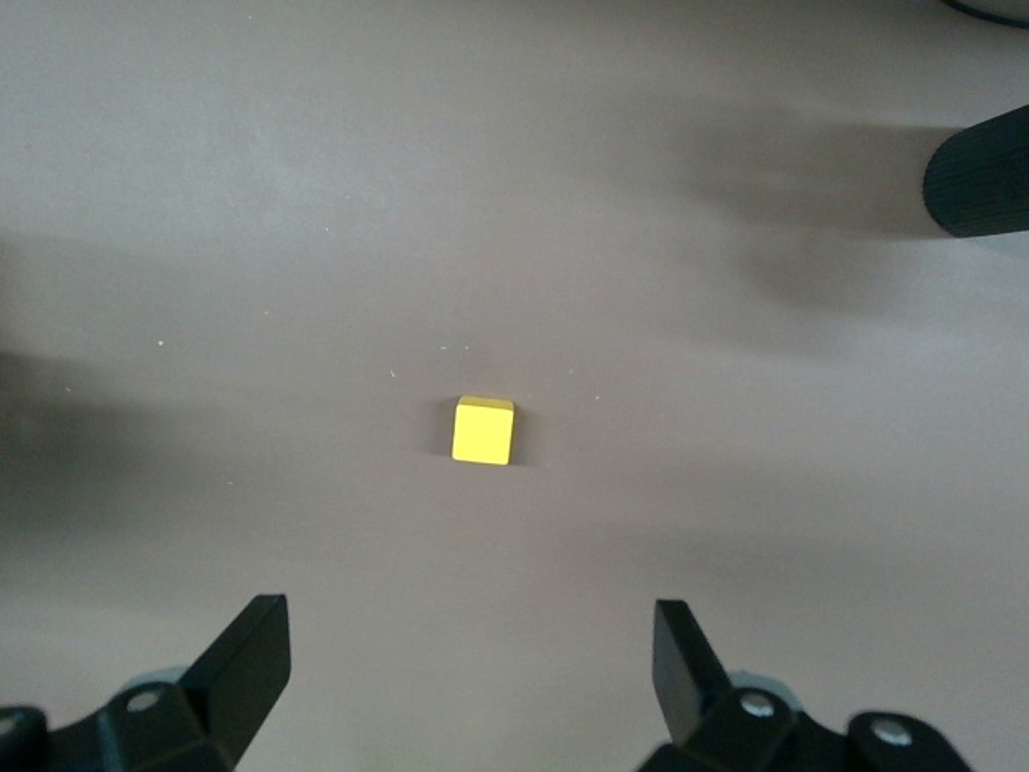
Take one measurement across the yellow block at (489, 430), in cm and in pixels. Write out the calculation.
True size ≈ 4.7 cm
Opposite edges: (456, 427), (512, 433)
Size in the image = √((512 - 456)² + (433 - 427)²) = 56 px
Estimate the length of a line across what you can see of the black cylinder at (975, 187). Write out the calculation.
True size ≈ 8.7 cm
Opposite edges: (975, 126), (975, 235)
Size in the image = 235 - 126 = 109 px
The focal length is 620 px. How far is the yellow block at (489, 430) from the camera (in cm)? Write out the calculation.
Distance = focal length × true size / size in the image = 620 × 4.7 / 56 = 52.0 cm
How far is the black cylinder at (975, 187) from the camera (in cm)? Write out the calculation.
Distance = focal length × true size / size in the image = 620 × 8.7 / 109 = 49.5 cm
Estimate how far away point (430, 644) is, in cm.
62.6
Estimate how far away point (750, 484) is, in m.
0.597
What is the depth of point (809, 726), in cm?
10.7
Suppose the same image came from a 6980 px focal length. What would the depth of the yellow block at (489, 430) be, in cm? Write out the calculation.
Distance = focal length × true size / size in the image = 6980 × 4.7 / 56 = 585.8 cm
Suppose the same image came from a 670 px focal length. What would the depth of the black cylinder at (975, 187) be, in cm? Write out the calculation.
Distance = focal length × true size / size in the image = 670 × 8.7 / 109 = 53.5 cm
